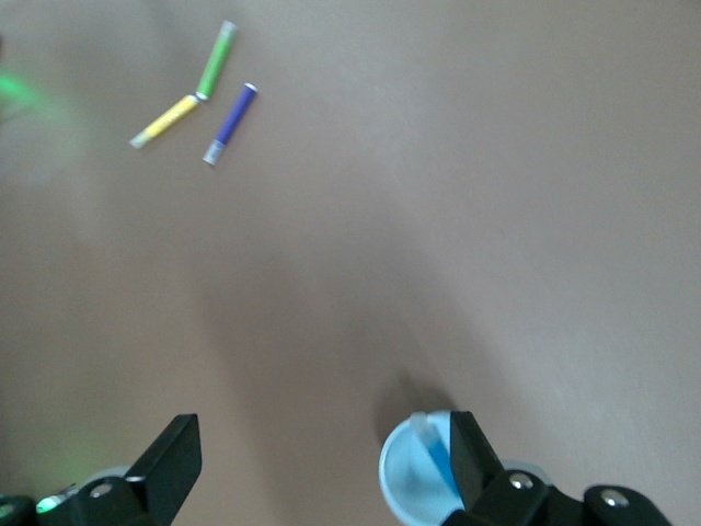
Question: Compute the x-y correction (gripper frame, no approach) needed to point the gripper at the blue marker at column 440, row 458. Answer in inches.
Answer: right by 3.5 in, down by 5.3 in

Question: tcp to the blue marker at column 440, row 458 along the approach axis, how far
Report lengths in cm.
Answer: 19.1 cm

